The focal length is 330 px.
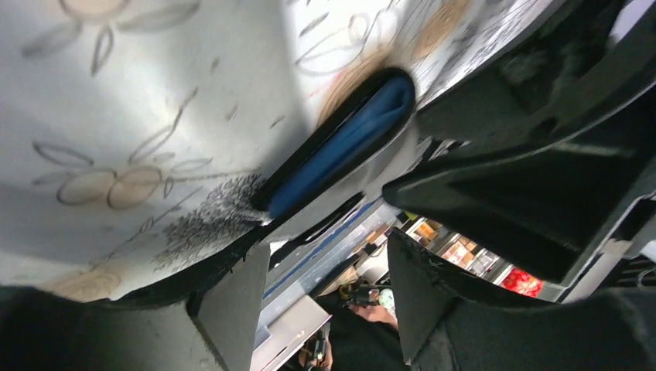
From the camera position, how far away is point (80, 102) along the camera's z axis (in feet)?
0.160

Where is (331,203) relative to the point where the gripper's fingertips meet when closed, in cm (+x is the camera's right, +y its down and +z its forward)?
(0.3, -1.2, -0.2)

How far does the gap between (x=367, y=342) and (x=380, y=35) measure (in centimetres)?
100.3

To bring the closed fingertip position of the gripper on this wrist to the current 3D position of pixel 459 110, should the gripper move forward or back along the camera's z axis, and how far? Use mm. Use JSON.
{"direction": "forward", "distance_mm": 24}

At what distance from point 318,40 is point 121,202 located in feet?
0.188

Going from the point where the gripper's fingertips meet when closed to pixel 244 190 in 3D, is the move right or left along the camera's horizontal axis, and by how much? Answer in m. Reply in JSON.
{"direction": "left", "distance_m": 0.026}

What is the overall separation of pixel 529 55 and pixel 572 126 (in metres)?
0.075

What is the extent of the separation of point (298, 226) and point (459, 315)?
9.1 centimetres

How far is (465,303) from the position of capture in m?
0.064

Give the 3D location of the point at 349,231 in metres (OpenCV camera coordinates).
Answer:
(0.021, 0.044, 0.349)

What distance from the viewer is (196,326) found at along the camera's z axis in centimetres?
6.9

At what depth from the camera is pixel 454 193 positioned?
13.5cm

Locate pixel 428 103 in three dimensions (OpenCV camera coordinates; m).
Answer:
(0.054, -0.047, 0.182)

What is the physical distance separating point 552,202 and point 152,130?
12.7 cm

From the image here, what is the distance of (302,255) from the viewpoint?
0.909ft

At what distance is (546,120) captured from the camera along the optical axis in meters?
0.096

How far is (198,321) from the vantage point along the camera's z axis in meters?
0.070

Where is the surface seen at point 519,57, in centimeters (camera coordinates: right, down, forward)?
(8.4, -5.8, 14.5)

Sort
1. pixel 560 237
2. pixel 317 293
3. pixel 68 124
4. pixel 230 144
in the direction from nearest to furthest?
1. pixel 68 124
2. pixel 230 144
3. pixel 560 237
4. pixel 317 293

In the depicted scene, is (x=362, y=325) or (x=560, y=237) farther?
(x=362, y=325)

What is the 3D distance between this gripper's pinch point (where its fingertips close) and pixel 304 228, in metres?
0.010

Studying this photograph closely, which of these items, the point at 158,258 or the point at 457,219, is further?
the point at 457,219

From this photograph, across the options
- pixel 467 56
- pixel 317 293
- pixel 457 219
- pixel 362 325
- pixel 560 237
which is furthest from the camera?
pixel 362 325

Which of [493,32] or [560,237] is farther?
[493,32]

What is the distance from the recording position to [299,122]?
10.2cm

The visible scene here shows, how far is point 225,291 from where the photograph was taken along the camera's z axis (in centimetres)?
8.9
